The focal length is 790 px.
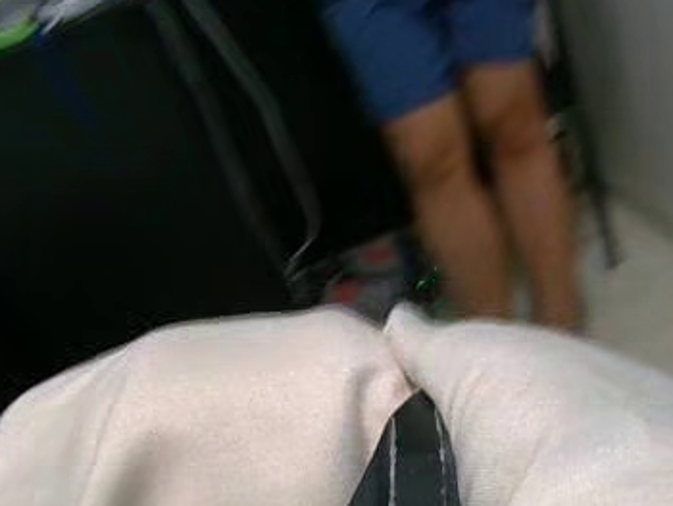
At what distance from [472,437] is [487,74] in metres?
1.14

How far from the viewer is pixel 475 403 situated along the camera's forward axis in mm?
97

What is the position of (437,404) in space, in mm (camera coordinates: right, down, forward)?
(14, 20, 104)

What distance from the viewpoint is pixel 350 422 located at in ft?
0.37

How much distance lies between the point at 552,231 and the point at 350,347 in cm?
120.1

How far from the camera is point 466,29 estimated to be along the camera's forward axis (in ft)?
3.81

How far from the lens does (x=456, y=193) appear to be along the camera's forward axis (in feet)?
4.00

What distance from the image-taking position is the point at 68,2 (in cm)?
130.3

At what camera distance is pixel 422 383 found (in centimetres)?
11.2

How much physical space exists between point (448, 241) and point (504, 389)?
1.16 meters

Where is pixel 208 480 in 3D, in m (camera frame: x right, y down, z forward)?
(-0.017, 0.031, 0.109)

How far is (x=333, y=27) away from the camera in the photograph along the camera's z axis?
1.20m

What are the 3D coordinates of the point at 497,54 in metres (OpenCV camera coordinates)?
(0.238, -0.291, 1.165)

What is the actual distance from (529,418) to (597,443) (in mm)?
11

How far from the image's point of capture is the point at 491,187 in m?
1.30

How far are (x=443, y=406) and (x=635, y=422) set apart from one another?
2.8 centimetres

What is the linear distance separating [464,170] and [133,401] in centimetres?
113.5

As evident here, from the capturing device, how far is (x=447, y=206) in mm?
1225
